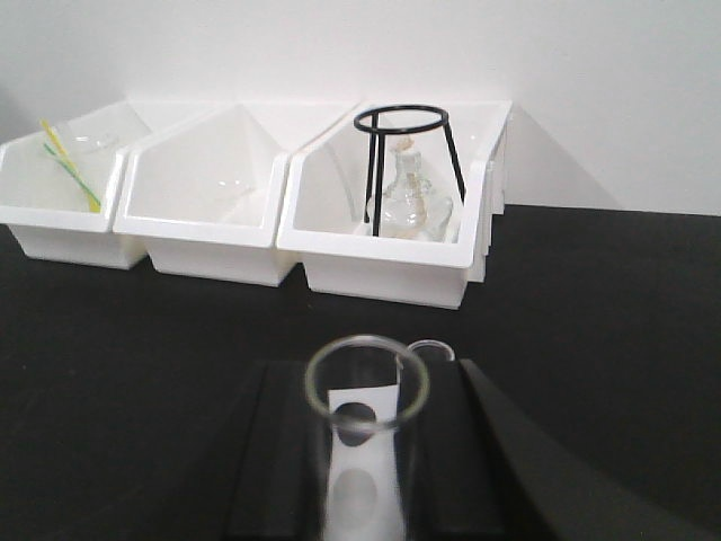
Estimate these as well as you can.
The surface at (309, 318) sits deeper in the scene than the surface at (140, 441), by 10 centimetres.
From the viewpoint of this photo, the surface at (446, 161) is 50 centimetres away.
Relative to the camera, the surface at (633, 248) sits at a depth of 50 centimetres.
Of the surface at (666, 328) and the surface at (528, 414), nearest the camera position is the surface at (528, 414).
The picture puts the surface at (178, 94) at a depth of 68 centimetres.
